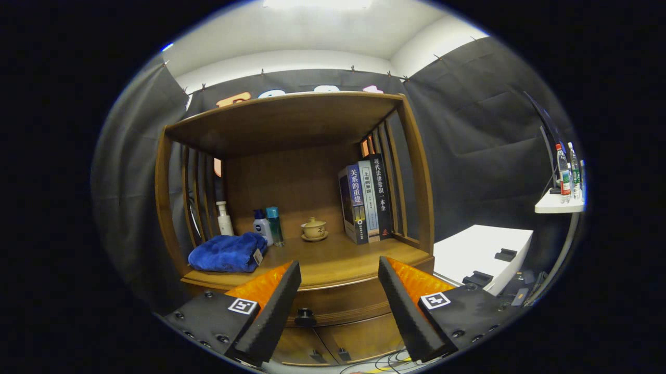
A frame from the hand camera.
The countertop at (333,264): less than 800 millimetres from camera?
yes

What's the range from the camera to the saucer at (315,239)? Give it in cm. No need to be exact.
~54 centimetres

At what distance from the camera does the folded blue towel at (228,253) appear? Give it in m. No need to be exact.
~0.30 metres

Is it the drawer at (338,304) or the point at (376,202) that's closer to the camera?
the drawer at (338,304)

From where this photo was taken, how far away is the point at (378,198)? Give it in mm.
~470 millimetres

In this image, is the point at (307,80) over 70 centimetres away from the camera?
yes

